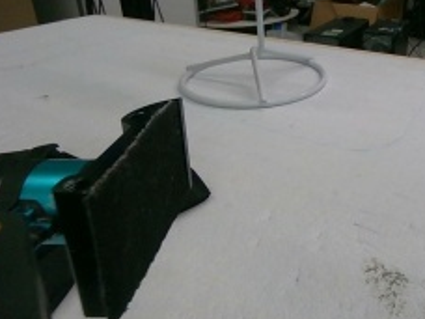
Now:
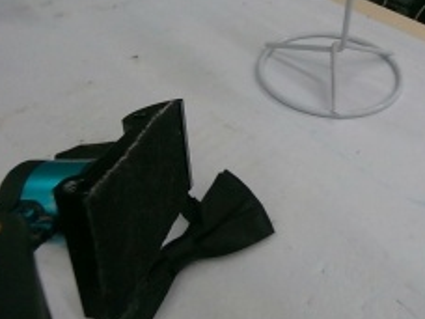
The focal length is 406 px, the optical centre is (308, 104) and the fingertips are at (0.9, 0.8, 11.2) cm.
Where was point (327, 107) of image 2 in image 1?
[254, 101]
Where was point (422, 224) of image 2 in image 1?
[367, 165]
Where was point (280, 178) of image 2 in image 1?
[213, 156]
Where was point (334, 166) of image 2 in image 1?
[269, 140]
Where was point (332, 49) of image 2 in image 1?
[252, 56]
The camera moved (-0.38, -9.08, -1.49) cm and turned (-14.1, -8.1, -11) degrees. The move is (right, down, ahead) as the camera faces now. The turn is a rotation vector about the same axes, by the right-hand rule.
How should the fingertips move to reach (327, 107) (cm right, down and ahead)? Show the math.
Match in image 1: (254, 101)
Lens distortion: small
With the camera's turn undone = (254, 101) rotated by (14.1, 8.1, 11) degrees = (322, -5)
Disparity in y = -5 − 107 = -112 px
Pixels from centre = -5 − 104 = -109 px
Depth = (focal length × move down − pixels from centre × move ahead) ÷ disparity = (406 × (-9.08) − (-109) × (-1.49)) ÷ (-112) = (-3686.48 − 162.41) ÷ (-112) = -3848.89 ÷ (-112) = 34.4 cm
Right of the camera = (x − centre x) × depth ÷ focal length = (327 − 308) × 34.4 ÷ 406 = 1.6 cm
Down from the camera = (y − centre y) × depth ÷ focal length = (107 − 104) × 34.4 ÷ 406 = 0.3 cm
From the fingertips = (right, down, depth) − fingertips = (1.6, 0.3, 34.4) − (0.9, 0.8, 11.2) = (0.7, -0.5, 23.2) cm
Between the fingers? no
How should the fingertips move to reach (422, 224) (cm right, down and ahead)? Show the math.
Match in image 1: (367, 165)
Lens distortion: small
With the camera's turn undone = (367, 165) rotated by (14.1, 8.1, 11) degrees = (423, 81)
Disparity in y = 81 − 224 = -143 px
Pixels from centre = 81 − 104 = -23 px
Depth = (focal length × move down − pixels from centre × move ahead) ÷ disparity = (406 × (-9.08) − (-23) × (-1.49)) ÷ (-143) = (-3686.48 − 34.27) ÷ (-143) = -3720.75 ÷ (-143) = 26.0 cm
Right of the camera = (x − centre x) × depth ÷ focal length = (422 − 308) × 26.0 ÷ 406 = 7.3 cm
Down from the camera = (y − centre y) × depth ÷ focal length = (224 − 104) × 26.0 ÷ 406 = 7.7 cm
From the fingertips = (right, down, depth) − fingertips = (7.3, 7.7, 26.0) − (0.9, 0.8, 11.2) = (6.4, 6.9, 14.8) cm
Between the fingers? no
